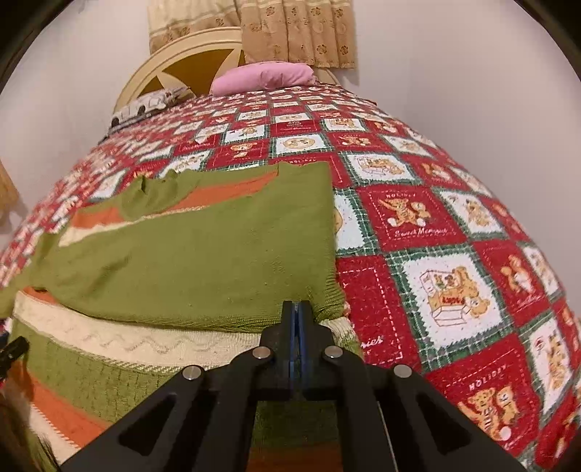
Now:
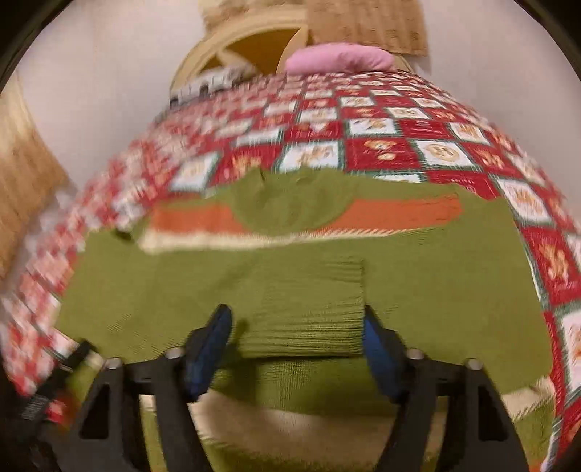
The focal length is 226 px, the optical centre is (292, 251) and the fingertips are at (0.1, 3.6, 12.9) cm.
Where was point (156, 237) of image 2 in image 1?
[72, 233]
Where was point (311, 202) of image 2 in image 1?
[162, 196]
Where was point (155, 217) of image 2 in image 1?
[74, 220]
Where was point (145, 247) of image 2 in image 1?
[65, 241]
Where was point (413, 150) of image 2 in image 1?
[268, 146]
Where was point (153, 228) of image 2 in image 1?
[72, 228]
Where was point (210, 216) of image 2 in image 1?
[105, 214]
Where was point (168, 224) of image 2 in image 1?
[81, 223]
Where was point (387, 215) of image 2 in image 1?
[214, 195]
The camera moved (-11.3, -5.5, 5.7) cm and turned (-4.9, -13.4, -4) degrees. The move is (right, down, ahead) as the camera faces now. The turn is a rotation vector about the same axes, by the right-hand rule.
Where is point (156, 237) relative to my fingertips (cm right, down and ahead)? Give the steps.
Same point in image 1: (72, 233)
Lens distortion: too large to triangulate
Estimated depth: about 21.7 cm
Right of the camera: about -15.0 cm
Down from the camera: about -1.6 cm
Offset = (right, down, depth) - fingertips = (-15.0, -1.6, 21.7) - (0.1, 3.6, 12.9) = (-15.1, -5.2, 8.8) cm
Between the fingers? no
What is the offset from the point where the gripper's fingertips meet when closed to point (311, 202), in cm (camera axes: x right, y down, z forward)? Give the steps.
Same point in image 1: (162, 196)
Lens distortion: too large to triangulate
Estimated depth: about 20.5 cm
Right of the camera = (x - centre x) * depth / focal length = (311 - 292) * 20.5 / 226 = 1.7 cm
Down from the camera = (y - centre y) * depth / focal length = (202 - 251) * 20.5 / 226 = -4.4 cm
Offset = (right, down, depth) - fingertips = (1.7, -4.4, 20.5) - (0.1, 3.6, 12.9) = (1.6, -8.0, 7.6) cm
Between the fingers? no
